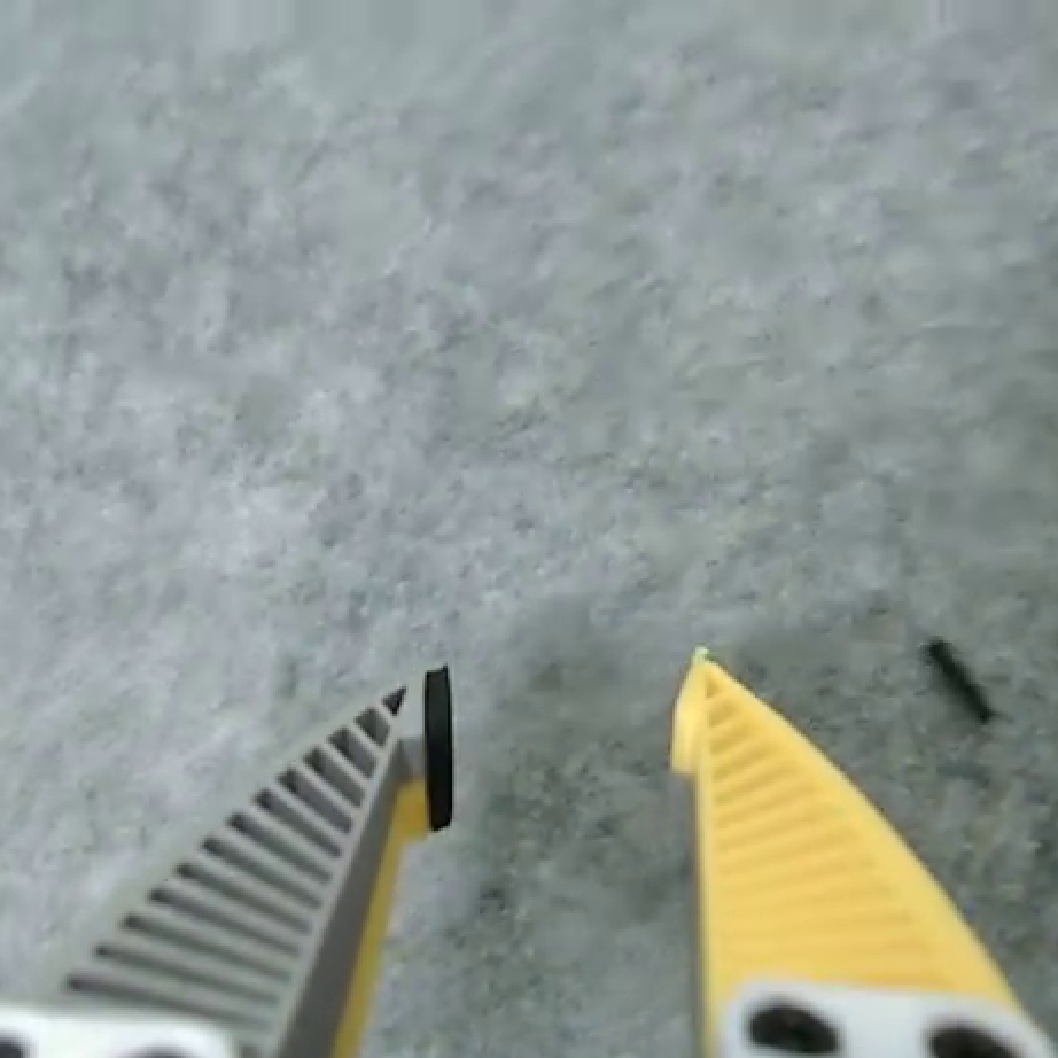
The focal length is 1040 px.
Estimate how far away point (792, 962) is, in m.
0.085
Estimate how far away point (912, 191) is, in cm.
14.1
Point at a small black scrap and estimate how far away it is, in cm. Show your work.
Location: (942, 655)
Edge pixels: (930, 640), (990, 722)
Size in the image = √((990 - 930)² + (722 - 640)²) = 102 px
Physical size ≈ 1.3 cm
Depth = focal length · physical size / size in the image = 1040 · 1.3 / 102 = 13.3 cm
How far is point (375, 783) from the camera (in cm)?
10.7
